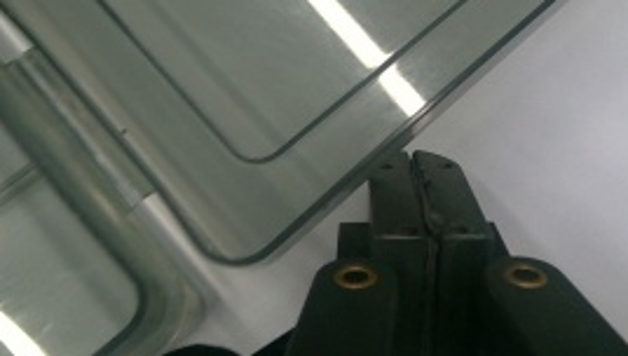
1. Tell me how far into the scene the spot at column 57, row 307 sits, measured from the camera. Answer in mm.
107 millimetres
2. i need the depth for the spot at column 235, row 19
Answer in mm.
125 millimetres
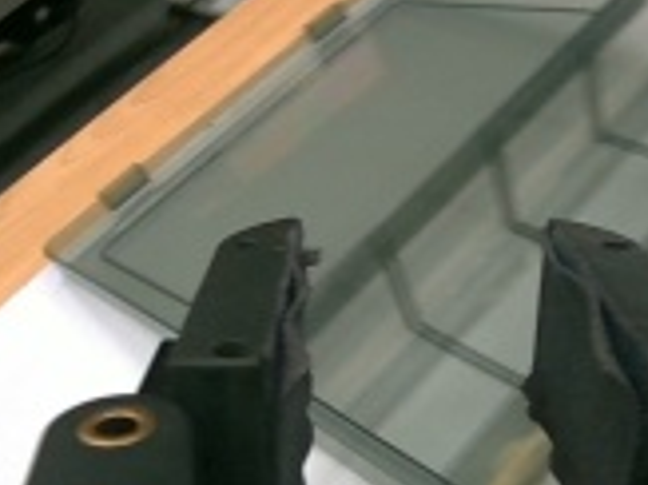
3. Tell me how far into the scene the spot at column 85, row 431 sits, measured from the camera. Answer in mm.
75 millimetres
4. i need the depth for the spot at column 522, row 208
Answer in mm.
277 millimetres
